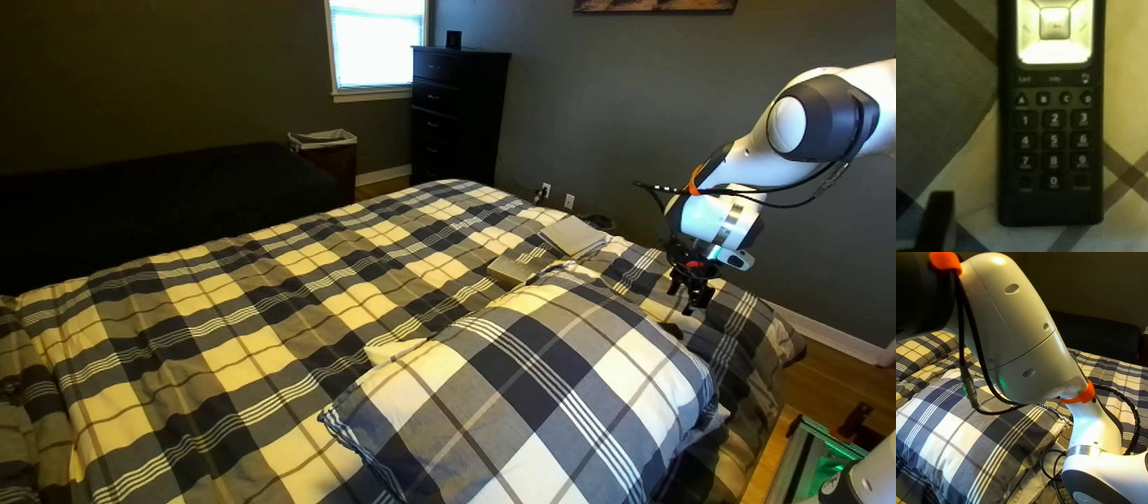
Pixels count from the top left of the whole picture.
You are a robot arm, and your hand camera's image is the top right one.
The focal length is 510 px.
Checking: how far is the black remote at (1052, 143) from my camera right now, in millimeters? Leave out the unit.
238

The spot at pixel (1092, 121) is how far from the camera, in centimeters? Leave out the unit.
23.8

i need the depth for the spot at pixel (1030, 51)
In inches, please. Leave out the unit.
9.1

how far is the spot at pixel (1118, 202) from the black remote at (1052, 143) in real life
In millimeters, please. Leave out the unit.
48

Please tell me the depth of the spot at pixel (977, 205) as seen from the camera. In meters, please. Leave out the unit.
0.246

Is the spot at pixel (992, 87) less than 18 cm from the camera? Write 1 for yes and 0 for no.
0

